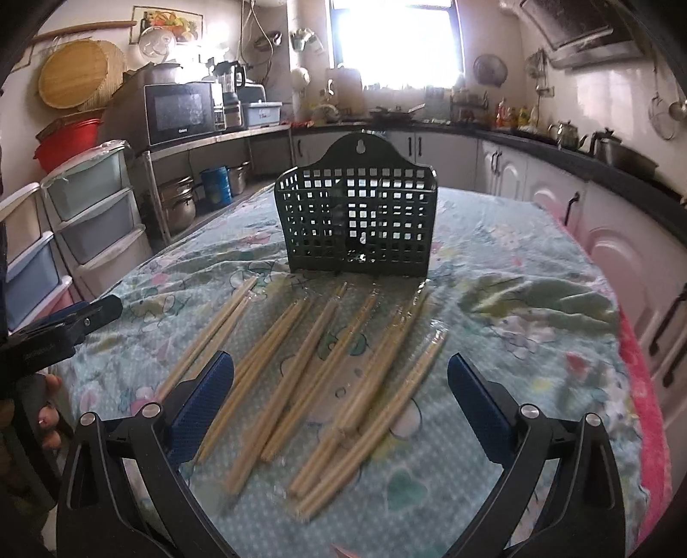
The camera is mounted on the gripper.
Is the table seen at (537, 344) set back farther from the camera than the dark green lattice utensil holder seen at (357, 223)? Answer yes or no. No
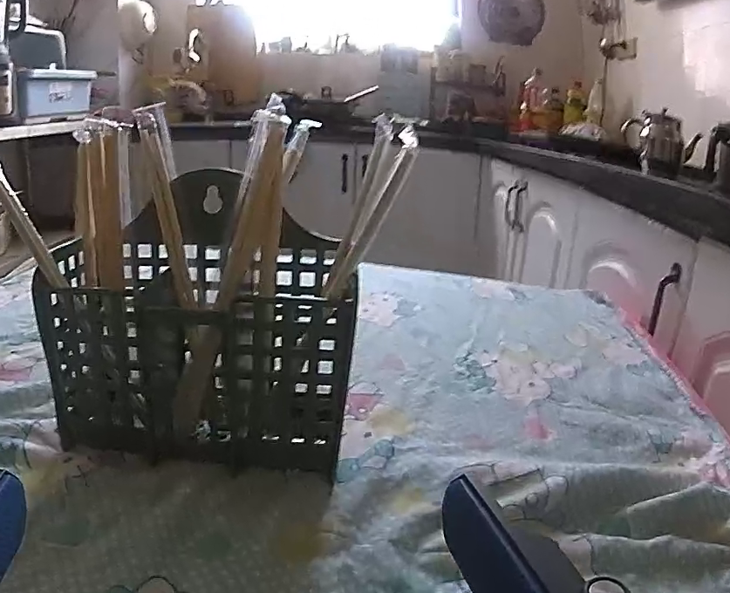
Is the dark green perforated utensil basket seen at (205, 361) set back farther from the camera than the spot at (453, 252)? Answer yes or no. No
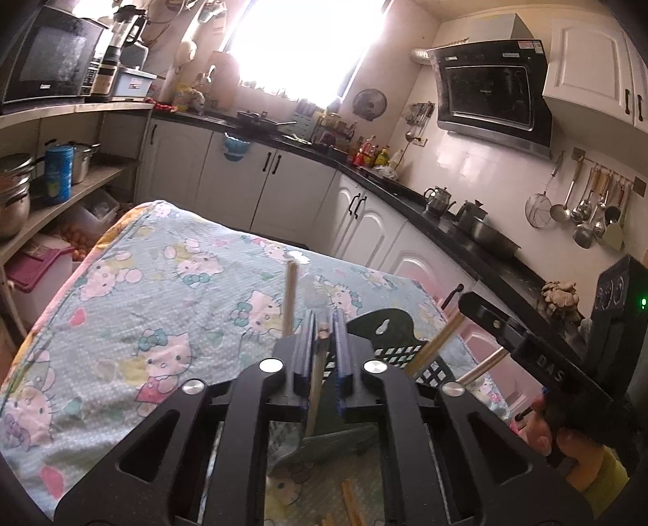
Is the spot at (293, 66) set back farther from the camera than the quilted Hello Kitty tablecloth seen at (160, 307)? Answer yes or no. Yes
